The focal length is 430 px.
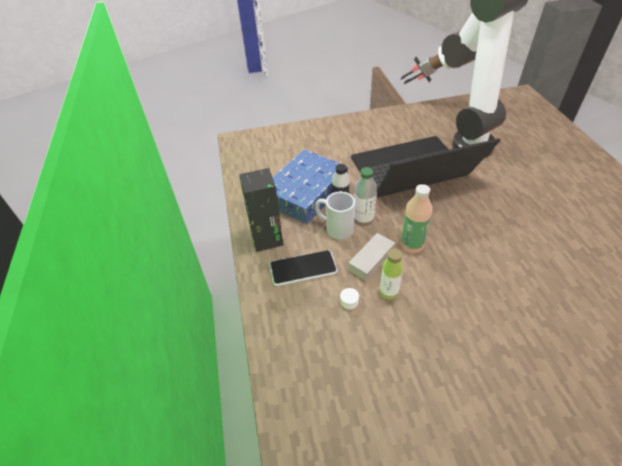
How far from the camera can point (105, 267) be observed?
785mm

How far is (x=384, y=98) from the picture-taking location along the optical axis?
278.5 centimetres

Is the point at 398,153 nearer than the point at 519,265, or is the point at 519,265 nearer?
the point at 519,265

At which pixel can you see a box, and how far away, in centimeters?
[304,185], 119.1 centimeters

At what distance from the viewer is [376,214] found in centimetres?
118.4

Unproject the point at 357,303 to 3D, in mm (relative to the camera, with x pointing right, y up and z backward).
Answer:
(108, -163, -986)

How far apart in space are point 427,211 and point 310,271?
12.24 inches

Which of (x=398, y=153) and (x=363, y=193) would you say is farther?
(x=398, y=153)

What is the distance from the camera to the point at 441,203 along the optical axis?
3.947 ft

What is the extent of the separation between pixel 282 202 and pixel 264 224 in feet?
0.47

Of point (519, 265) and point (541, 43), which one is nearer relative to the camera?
point (519, 265)

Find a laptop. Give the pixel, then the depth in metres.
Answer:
(420,165), 1.103 metres

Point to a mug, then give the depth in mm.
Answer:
(338, 219), 1074 mm

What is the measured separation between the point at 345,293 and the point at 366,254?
12.3 centimetres

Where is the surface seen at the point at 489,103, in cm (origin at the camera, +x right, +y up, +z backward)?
(50.9, 37.1, -122.2)

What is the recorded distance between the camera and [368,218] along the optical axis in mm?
1138

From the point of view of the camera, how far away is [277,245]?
111.3cm

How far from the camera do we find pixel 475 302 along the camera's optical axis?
38.52 inches

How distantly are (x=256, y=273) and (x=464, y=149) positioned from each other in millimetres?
607

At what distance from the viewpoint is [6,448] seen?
0.42m
